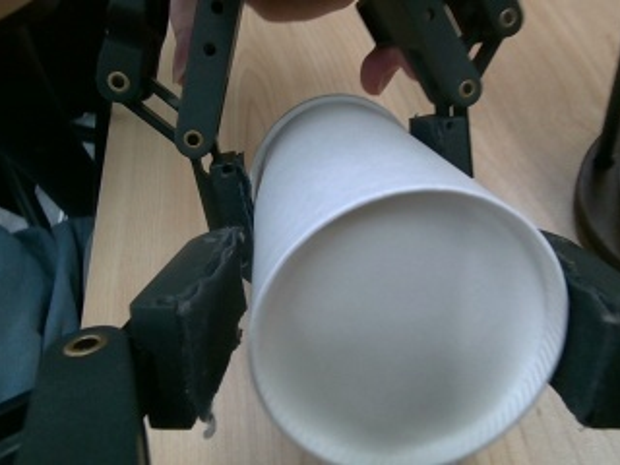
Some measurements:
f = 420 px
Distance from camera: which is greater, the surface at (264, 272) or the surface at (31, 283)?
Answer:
The surface at (31, 283).
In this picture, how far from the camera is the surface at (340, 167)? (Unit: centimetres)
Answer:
7.3cm.
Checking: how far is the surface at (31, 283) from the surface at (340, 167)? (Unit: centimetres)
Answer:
26.4cm.
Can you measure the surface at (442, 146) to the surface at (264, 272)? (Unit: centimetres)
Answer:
8.5cm.
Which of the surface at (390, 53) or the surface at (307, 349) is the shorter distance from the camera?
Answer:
The surface at (307, 349).
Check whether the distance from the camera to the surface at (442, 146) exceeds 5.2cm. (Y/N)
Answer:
Y.
